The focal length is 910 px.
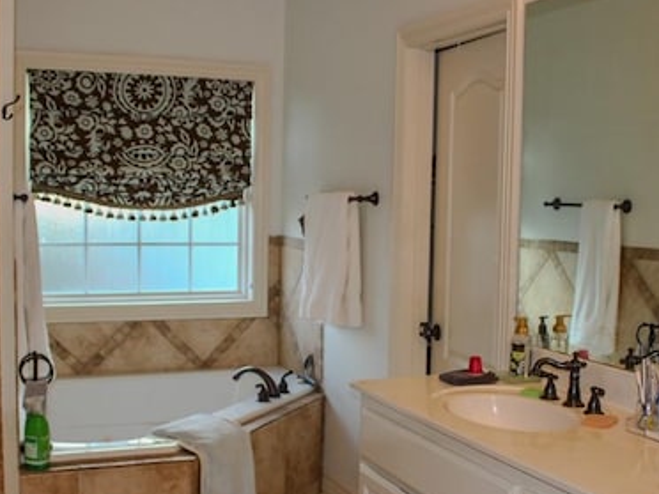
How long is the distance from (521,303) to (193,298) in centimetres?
235

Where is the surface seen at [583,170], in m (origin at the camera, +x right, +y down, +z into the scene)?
(0.69, -0.21, 2.48)

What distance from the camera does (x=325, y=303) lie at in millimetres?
3780

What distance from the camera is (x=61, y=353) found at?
14.3 ft

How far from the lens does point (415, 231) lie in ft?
11.0

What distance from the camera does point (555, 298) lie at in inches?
101

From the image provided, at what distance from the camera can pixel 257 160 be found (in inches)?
184

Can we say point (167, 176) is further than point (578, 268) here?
Yes

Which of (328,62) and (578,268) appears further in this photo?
(328,62)

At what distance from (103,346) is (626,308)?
285 cm

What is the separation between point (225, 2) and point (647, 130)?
279 cm

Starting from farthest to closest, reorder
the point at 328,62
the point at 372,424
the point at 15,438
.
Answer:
the point at 328,62
the point at 15,438
the point at 372,424

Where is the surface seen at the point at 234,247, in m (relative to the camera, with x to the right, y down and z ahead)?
(-0.49, 0.00, 4.76)

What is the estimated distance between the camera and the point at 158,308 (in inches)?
179

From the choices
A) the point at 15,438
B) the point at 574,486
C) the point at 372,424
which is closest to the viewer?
the point at 574,486

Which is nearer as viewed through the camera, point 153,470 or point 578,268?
point 578,268

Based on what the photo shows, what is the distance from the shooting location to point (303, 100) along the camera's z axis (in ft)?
14.4

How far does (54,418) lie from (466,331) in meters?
2.14

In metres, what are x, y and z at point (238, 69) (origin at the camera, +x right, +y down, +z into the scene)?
(-0.46, -0.89, 4.59)

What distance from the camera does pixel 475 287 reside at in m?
3.05

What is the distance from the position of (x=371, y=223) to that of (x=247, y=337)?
132cm

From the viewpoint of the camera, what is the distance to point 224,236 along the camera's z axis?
4.74 meters

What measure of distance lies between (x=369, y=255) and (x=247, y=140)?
4.23ft
